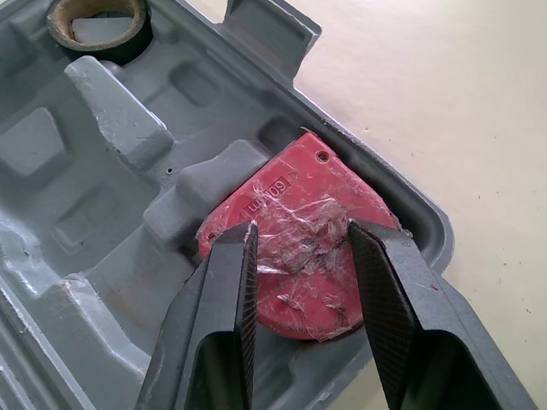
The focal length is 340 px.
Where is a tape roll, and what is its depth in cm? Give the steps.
Position in the image: (93, 22)
Edge pixels: (49, 32), (151, 32)
Size in the image = 151 − 49 = 102 px
True size ≈ 4.2 cm
Depth = focal length × true size / size in the image = 340 × 4.2 / 102 = 14.0 cm
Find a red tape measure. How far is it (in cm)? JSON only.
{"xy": [308, 187], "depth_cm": 10.9}
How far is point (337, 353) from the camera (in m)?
0.096
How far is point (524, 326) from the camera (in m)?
0.111
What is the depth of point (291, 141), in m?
0.129
